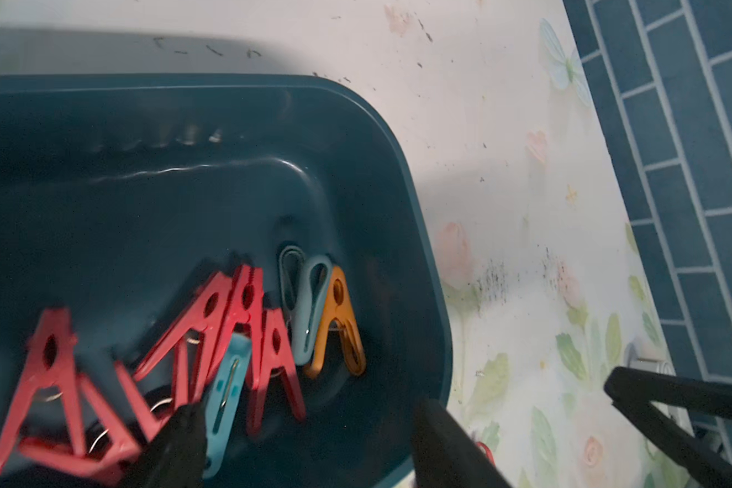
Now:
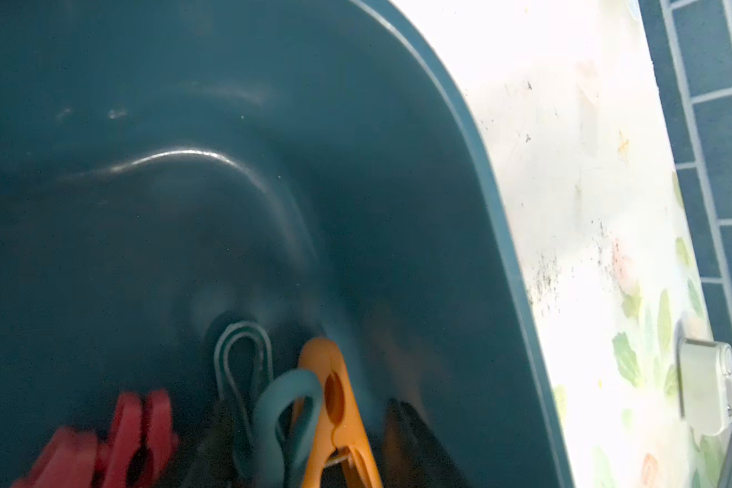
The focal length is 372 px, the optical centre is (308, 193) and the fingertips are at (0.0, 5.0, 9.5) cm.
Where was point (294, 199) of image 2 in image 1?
[324, 192]
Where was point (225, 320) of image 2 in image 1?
[285, 243]
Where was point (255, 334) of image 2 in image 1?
[298, 253]
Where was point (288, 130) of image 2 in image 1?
[323, 156]
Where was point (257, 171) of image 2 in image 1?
[307, 174]
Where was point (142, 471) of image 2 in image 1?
[243, 292]
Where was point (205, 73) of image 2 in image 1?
[285, 125]
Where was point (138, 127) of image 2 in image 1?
[255, 140]
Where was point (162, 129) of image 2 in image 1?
[263, 142]
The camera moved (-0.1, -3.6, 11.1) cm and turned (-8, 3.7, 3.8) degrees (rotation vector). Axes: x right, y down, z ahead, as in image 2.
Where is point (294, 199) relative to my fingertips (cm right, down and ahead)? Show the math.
In image 1: (324, 192)
Lens distortion: small
With the camera's turn undone = (324, 192) rotated by (8, -3.7, -3.8) degrees = (298, 139)
Disparity in y = 139 - 199 = -60 px
Pixels from centre = 139 - 193 = -54 px
Depth = (focal length × move down - pixels from centre × move ahead) / disparity = (372 × (-3.6) - (-54) × 11.1) / (-60) = (-1339.2 - (-599.4)) / (-60) = -739.8 / (-60) = 12.3 cm
Right of the camera = (x - centre x) × depth / focal length = (294 - 308) × 12.3 / 372 = -0.5 cm
Down from the camera = (y - centre y) × depth / focal length = (199 - 193) × 12.3 / 372 = 0.2 cm
From the fingertips = (right, down, depth) - fingertips = (-0.5, 0.2, 12.3) - (0.0, 5.0, 9.5) = (-0.5, -4.8, 2.8) cm
Between the fingers? no
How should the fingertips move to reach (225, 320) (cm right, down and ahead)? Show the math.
In image 1: (285, 243)
Lens distortion: small
With the camera's turn undone = (285, 243) rotated by (8, -3.7, -3.8) degrees = (263, 193)
Disparity in y = 193 - 320 = -127 px
Pixels from centre = 193 - 193 = 0 px
Depth = (focal length × move down - pixels from centre × move ahead) / disparity = (372 × (-3.6) - 0 × 11.1) / (-127) = (-1339.2 - 0) / (-127) = -1339.2 / (-127) = 10.5 cm
Right of the camera ≈ -2.4 cm
Down from the camera ≈ 3.4 cm
From the fingertips = (right, down, depth) - fingertips = (-2.4, 3.4, 10.5) - (0.0, 5.0, 9.5) = (-2.4, -1.6, 1.0) cm
Between the fingers? no
